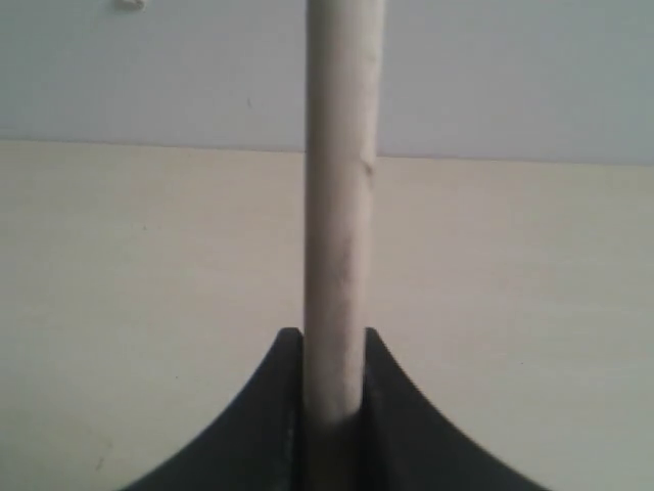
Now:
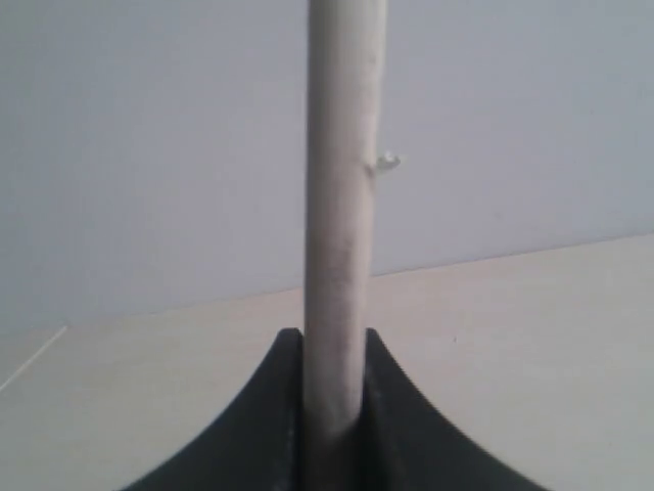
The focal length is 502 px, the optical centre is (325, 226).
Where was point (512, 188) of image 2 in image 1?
[270, 75]
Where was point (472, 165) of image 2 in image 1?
[228, 34]
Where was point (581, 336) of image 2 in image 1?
[273, 245]
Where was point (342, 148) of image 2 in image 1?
moved
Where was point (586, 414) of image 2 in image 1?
[225, 327]
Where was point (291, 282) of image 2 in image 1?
[17, 135]
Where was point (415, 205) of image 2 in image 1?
[163, 69]
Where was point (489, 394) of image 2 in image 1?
[148, 293]
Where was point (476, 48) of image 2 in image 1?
out of view
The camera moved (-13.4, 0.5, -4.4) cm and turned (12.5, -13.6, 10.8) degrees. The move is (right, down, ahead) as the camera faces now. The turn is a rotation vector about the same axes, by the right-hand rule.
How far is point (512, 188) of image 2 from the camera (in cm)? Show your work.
In image 1: (270, 75)
Lens distortion: small
Without the rotation = (270, 75) rotated by (-12.5, 13.6, -10.8) degrees = (373, 190)
Parallax in x = 373 - 512 = -139 px
Pixels from centre = 373 - 325 = 48 px
Depth = (focal length * move right - pixels from centre * move ahead) / parallax = (502 * (-13.4) - 48 * (-4.4)) / (-139) = (-6726.8 - (-211.2)) / (-139) = -6515.6 / (-139) = 46.9 cm
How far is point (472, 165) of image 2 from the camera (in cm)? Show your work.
In image 1: (228, 34)
Lens distortion: small
Without the rotation = (228, 34) rotated by (-12.5, 13.6, -10.8) degrees = (328, 163)
Parallax in x = 328 - 472 = -144 px
Pixels from centre = 328 - 325 = 3 px
Depth = (focal length * move right - pixels from centre * move ahead) / parallax = (502 * (-13.4) - 3 * (-4.4)) / (-144) = (-6726.8 - (-13.2)) / (-144) = -6713.6 / (-144) = 46.6 cm
